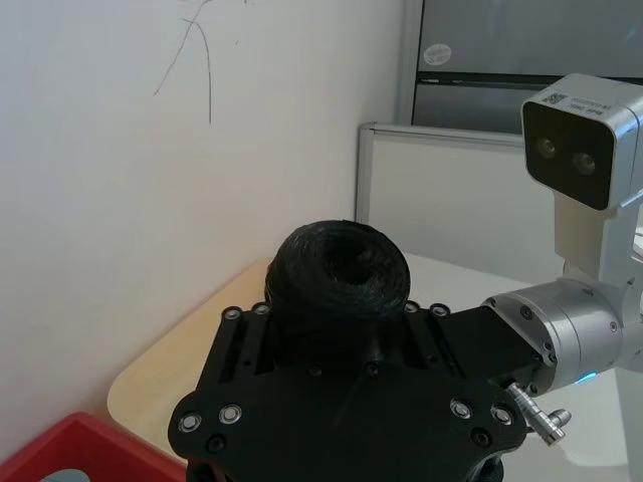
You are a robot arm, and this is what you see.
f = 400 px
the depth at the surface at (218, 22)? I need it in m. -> The surface at (218, 22) sits about 0.430 m away.
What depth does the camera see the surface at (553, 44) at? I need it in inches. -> Looks like 31.3 in.
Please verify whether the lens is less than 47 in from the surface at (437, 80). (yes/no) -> yes
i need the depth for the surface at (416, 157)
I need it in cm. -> Estimated at 80.9 cm.
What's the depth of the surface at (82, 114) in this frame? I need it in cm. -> 33.1 cm, roughly.
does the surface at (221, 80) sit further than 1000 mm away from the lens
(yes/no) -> no
